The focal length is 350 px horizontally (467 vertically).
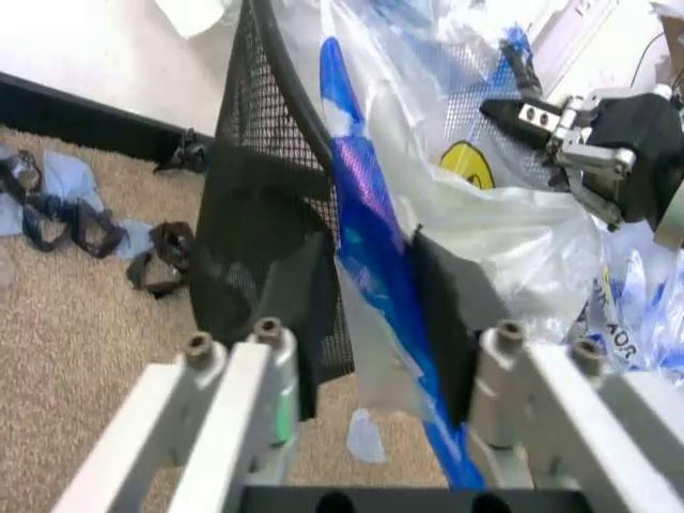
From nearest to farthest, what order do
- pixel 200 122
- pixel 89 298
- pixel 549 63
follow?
pixel 89 298, pixel 200 122, pixel 549 63

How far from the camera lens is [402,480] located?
451mm

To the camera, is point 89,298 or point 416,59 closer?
point 416,59

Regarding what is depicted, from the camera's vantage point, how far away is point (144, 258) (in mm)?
407

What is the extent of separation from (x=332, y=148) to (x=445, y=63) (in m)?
0.205

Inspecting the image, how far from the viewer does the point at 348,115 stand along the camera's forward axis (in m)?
0.125

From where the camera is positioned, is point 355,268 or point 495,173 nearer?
point 355,268

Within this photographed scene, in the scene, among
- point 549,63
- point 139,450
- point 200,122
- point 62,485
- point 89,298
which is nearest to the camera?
point 139,450

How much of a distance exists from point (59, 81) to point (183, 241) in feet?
0.619

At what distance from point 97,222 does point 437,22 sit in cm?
38.6

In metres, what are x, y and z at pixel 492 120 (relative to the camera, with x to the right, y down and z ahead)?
(0.124, -0.084, 0.284)

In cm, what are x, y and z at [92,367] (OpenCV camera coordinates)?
(-23.6, 7.9, 32.7)

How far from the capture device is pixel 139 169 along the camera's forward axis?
1.550ft

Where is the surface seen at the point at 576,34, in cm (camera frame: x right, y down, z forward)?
(158.3, -111.4, 231.4)

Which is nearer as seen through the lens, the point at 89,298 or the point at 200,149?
the point at 89,298

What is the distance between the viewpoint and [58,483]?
275mm

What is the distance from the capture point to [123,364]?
0.342 metres

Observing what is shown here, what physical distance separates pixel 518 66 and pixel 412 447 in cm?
38.3

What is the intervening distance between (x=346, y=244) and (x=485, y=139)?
0.692 feet

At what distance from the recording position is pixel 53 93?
39.7 centimetres

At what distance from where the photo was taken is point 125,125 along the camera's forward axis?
449mm

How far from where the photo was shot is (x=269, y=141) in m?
0.164

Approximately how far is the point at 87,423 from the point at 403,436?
14.75 inches
